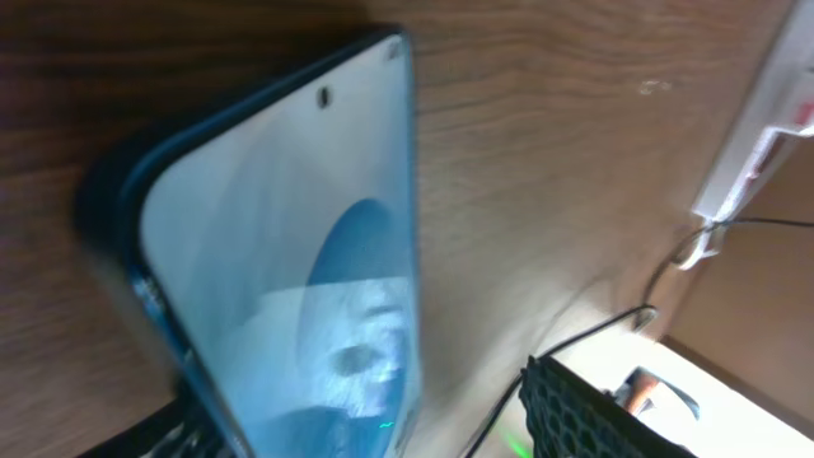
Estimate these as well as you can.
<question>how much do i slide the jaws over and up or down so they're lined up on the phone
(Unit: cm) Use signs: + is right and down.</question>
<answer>(-2.7, -4.4)</answer>
